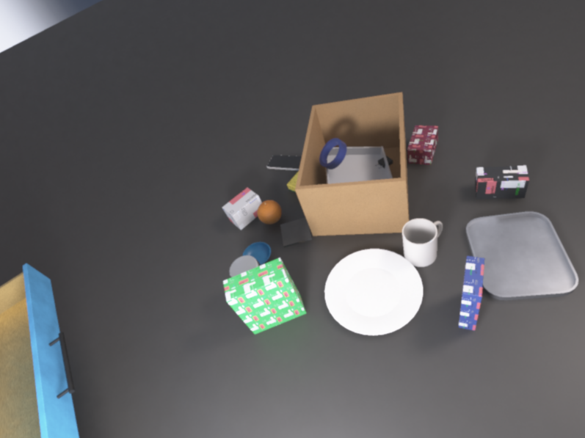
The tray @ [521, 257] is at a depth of 98.0 centimetres.
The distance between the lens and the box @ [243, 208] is 128.4 centimetres.
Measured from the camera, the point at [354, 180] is 119.8 centimetres away.
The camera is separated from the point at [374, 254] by 109.3 centimetres.
